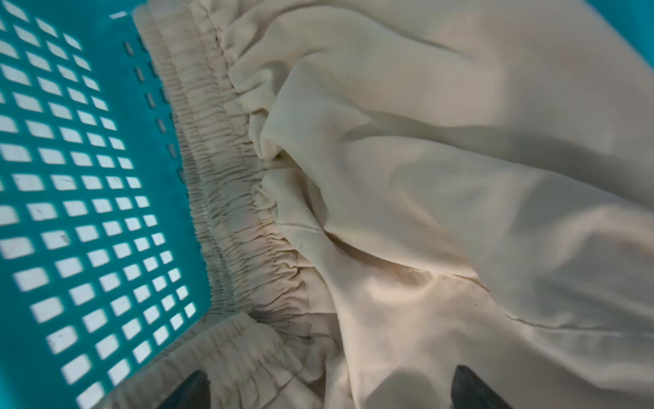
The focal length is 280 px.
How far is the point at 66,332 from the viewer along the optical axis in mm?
95

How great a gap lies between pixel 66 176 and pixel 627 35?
23.1 centimetres

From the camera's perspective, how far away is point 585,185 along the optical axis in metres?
0.111

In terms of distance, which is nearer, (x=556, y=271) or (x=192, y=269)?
(x=556, y=271)

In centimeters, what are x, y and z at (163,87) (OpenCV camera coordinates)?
(-9.6, -6.4, 16.9)

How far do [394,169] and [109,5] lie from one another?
17.5 cm

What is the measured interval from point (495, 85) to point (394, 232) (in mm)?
76

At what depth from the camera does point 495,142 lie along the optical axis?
0.434 feet

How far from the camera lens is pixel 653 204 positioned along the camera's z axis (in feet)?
0.370

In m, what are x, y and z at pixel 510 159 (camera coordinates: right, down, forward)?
(0.083, -0.019, 0.130)

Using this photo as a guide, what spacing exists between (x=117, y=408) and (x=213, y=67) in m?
0.147

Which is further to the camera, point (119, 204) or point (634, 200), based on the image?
point (119, 204)

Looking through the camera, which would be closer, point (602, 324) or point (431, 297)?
point (602, 324)

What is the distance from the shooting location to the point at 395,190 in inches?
5.38

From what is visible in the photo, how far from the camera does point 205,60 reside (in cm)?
15.6

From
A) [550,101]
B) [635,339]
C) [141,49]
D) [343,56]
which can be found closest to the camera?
[635,339]

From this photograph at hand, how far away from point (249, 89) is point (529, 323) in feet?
0.542

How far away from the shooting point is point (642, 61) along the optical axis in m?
0.110

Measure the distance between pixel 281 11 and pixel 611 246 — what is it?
176 millimetres

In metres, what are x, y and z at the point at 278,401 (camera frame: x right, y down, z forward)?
(-0.021, 0.082, 0.122)

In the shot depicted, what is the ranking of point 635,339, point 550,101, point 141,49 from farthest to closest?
point 141,49, point 550,101, point 635,339

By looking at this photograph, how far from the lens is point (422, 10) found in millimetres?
136

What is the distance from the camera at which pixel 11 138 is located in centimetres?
10.5
